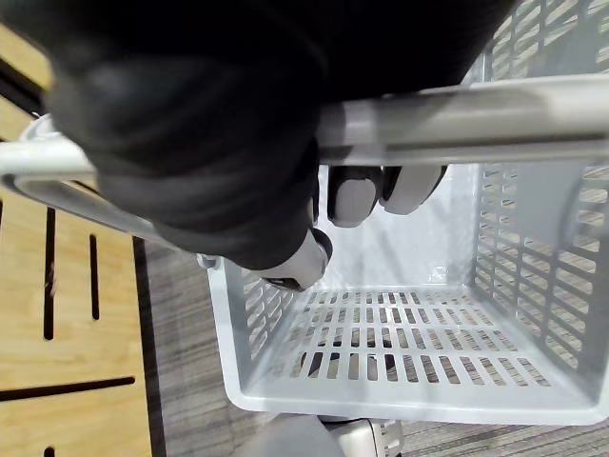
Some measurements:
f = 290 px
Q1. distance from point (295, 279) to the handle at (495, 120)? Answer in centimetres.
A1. Approximately 7.2cm.

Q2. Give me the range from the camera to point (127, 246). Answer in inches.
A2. Somewhere near 34.3in.

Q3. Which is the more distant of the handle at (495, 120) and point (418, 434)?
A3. Point (418, 434), I'd say.

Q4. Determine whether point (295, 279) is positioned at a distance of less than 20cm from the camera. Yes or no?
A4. yes

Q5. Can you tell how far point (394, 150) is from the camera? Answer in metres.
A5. It's roughly 0.063m from the lens.

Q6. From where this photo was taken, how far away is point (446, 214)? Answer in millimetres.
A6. Close to 325mm.

